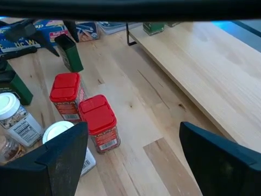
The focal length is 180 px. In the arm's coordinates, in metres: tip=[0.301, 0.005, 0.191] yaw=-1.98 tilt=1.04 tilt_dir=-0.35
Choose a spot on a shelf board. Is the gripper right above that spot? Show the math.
Shelf board: at (223, 71)
Spot straight below the gripper: (139, 195)
Offset right in the picture ≈ 0.183 m
Offset up in the picture ≈ 0.210 m
Picture right, in the arm's axes = (cos(yaw), sin(yaw)) = (cos(-1.98), sin(-1.98)) = (-0.398, -0.917)
Picture up, in the arm's axes = (-sin(yaw), cos(yaw)) = (0.917, -0.398)
Move = offset right · picture right + offset up · picture up = 0.183 · (-0.398, -0.917) + 0.210 · (0.917, -0.398) = (0.120, -0.251) m
Target = tip + move = (0.301, 0.005) + (0.120, -0.251) = (0.421, -0.246) m
Distance to move = √(0.120² + (-0.251)²) = 0.278 m
Lined up (within 0.02 m)? 0.278 ≥ 0.02, so no
